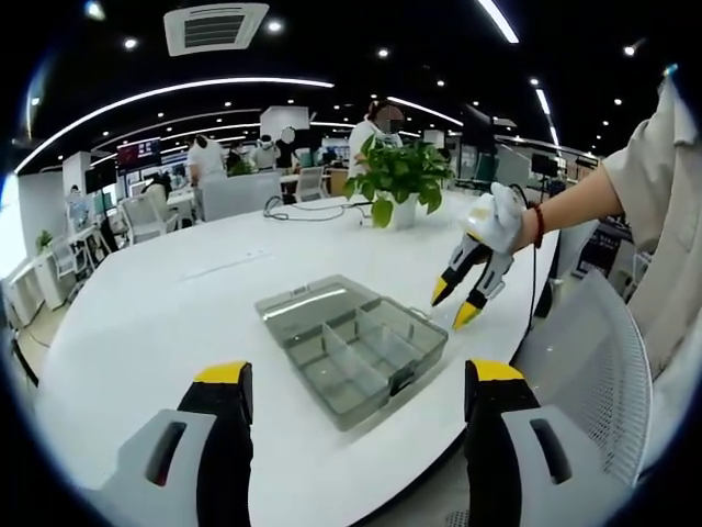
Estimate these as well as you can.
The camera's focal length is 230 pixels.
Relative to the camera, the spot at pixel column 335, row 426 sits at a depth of 0.187 m.
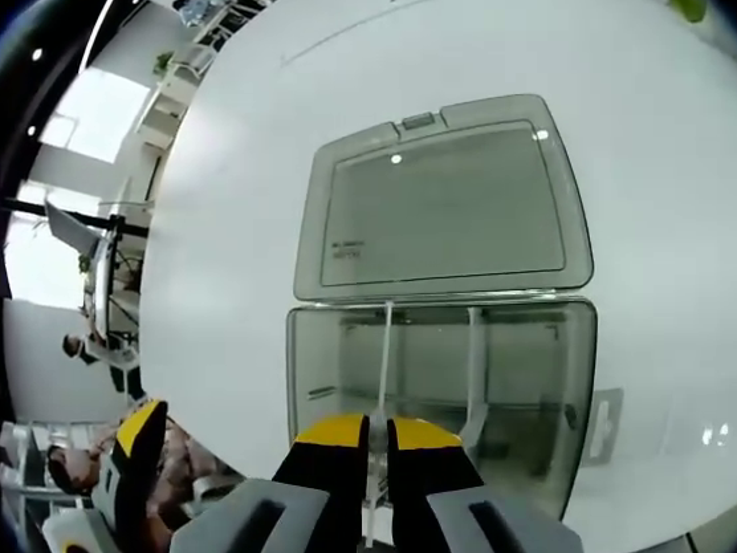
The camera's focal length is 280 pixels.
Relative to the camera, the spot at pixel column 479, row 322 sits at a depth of 0.146 m.
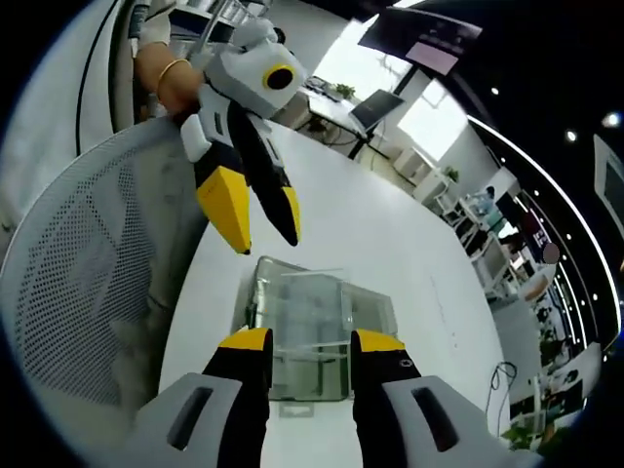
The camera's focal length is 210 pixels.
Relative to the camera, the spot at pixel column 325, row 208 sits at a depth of 0.456 m.
